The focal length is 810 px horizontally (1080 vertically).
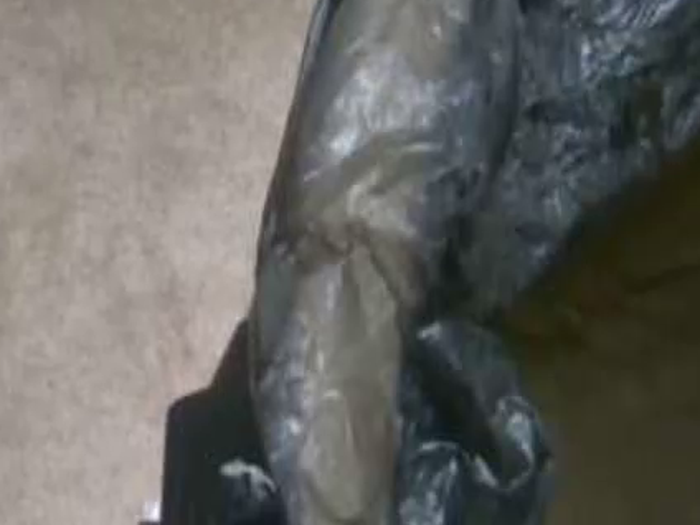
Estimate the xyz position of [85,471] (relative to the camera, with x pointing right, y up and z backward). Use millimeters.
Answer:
(-171, -101, -497)

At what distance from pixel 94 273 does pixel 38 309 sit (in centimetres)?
5.1

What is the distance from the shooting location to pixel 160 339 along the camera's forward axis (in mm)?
576

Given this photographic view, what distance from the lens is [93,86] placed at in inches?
28.98

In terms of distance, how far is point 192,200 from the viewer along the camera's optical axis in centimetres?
67.3

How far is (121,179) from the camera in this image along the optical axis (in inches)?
26.39

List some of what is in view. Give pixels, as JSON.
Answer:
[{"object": "crinkled black bag", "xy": [400, 448]}]

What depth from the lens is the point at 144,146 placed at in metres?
0.702

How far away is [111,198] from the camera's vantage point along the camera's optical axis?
654mm

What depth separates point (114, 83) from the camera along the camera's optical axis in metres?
0.746

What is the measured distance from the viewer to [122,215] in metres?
0.646

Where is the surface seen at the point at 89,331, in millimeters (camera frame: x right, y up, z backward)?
(-189, -36, -568)

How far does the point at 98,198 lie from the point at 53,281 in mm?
83
